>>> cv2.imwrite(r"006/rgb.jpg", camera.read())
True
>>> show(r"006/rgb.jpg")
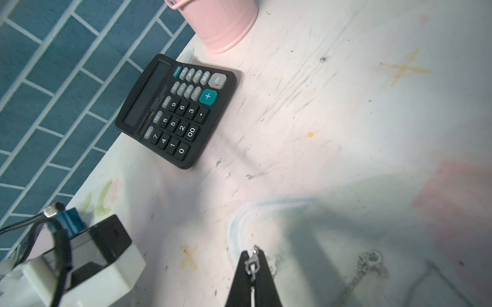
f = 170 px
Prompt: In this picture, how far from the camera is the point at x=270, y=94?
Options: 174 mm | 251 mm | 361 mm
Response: 174 mm

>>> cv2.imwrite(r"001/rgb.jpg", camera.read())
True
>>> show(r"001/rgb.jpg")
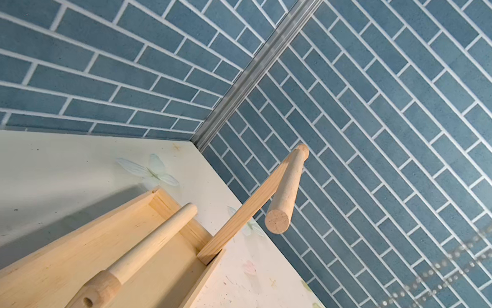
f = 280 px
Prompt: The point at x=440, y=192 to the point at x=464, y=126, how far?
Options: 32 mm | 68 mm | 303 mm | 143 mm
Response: 143 mm

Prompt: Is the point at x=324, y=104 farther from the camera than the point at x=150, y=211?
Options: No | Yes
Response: Yes

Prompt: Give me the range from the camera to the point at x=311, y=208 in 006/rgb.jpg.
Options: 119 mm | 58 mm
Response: 119 mm

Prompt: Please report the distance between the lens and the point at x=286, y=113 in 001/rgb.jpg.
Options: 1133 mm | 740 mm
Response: 740 mm

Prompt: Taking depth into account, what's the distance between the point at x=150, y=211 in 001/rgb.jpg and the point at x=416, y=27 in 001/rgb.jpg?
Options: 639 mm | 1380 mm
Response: 639 mm

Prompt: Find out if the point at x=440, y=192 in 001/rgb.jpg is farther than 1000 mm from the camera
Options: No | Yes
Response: No

